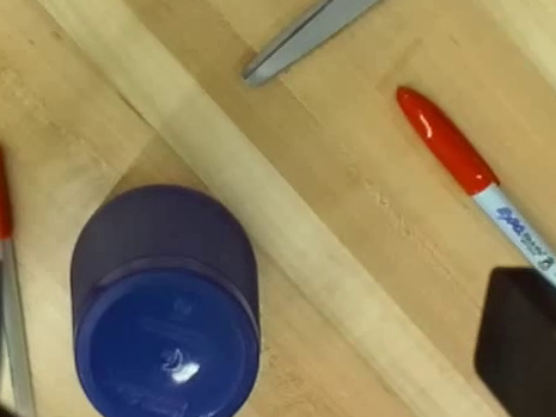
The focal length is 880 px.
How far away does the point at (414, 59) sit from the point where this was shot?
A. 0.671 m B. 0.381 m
B.
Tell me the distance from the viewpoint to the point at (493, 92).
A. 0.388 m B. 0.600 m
A.
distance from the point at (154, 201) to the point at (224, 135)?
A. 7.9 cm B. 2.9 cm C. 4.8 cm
C.
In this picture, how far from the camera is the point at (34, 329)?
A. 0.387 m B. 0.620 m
A.
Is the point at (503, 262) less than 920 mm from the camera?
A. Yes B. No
A.
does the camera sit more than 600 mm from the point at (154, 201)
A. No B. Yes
A.
